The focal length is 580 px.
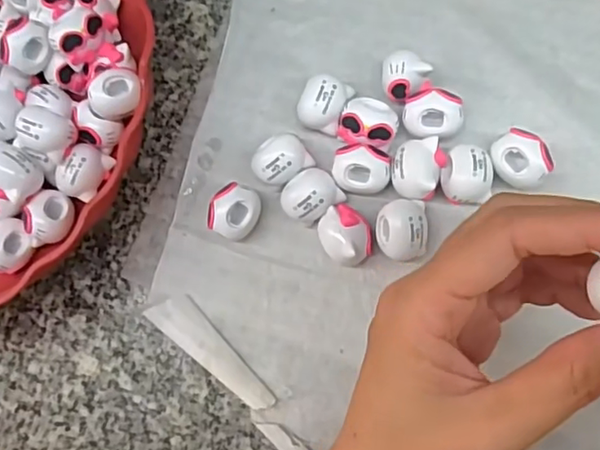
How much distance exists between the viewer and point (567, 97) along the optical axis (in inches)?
9.93

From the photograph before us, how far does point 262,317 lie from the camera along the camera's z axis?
0.262 meters

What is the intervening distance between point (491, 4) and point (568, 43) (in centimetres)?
3.9

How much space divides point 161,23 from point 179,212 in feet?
0.336

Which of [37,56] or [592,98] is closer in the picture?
[592,98]

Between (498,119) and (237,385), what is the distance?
0.166m

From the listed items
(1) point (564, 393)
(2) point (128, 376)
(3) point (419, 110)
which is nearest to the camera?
(1) point (564, 393)

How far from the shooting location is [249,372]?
257 mm

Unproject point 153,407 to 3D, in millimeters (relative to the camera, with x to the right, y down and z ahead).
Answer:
(-67, 84, 267)

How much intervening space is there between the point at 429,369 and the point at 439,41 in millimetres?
168

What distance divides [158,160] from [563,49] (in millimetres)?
197

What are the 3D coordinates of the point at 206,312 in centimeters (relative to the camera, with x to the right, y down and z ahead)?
(-4.3, 4.0, 26.6)

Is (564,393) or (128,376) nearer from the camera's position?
(564,393)

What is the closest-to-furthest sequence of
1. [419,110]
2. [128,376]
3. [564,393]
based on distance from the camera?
[564,393], [419,110], [128,376]

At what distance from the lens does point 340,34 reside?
0.922 ft

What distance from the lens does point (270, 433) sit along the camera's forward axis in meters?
0.250

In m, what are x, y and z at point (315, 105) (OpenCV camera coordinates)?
(0.007, -0.053, 0.254)

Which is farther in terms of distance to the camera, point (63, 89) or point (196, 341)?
point (63, 89)

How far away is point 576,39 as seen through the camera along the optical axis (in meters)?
0.257

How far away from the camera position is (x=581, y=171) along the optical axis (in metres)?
0.246

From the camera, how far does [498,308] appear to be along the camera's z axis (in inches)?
7.96

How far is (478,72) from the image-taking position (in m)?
0.262

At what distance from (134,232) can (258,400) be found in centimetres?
10.2
